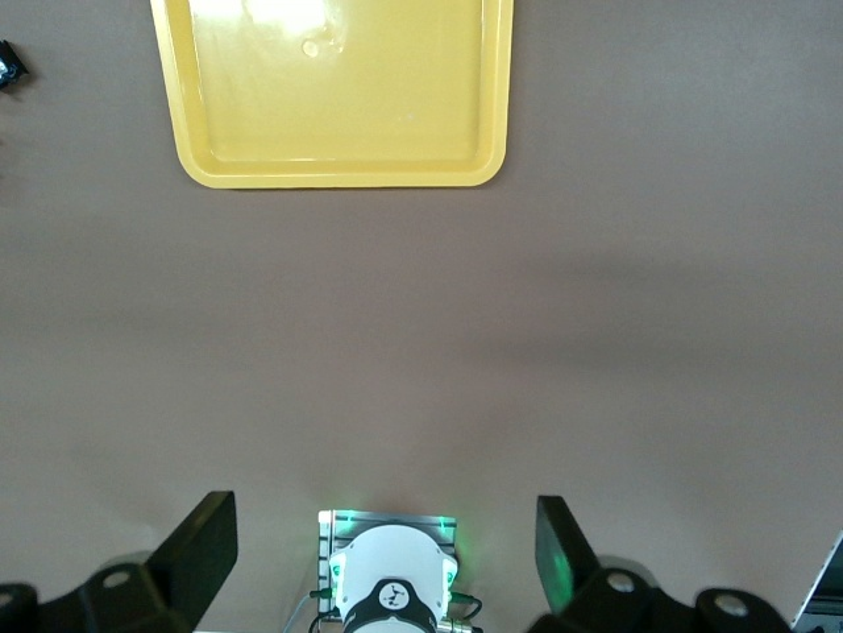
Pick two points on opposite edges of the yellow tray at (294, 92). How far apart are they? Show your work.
Real size ≈ 33.5 cm
Edges: (167, 94), (507, 94)
Size in pixels = 507 - 167 = 340 px
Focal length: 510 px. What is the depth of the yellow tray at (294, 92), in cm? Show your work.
Depth = focal length * real size / size in pixels = 510 * 33.5 / 340 = 50.2 cm
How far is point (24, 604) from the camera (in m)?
0.099
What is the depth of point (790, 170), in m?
0.558
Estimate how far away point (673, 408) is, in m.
0.671
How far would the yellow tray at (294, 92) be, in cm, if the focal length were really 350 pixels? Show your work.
Depth = focal length * real size / size in pixels = 350 * 33.5 / 340 = 34.5 cm
